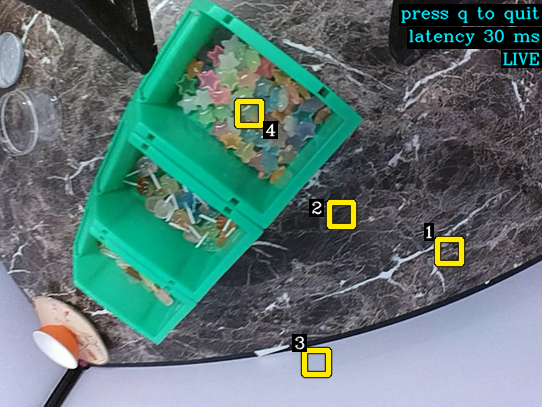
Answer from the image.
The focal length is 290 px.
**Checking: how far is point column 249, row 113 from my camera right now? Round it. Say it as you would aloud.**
Twenty-seven centimetres.

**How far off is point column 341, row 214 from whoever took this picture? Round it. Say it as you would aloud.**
Thirty-two centimetres.

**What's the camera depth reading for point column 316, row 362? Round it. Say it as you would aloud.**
Forty-one centimetres.

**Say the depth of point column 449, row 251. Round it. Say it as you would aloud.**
Thirty-three centimetres.

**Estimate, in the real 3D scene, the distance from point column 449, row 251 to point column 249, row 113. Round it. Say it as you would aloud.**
Twenty-nine centimetres.

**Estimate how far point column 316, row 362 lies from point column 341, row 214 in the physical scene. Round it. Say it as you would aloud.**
Twenty-five centimetres.

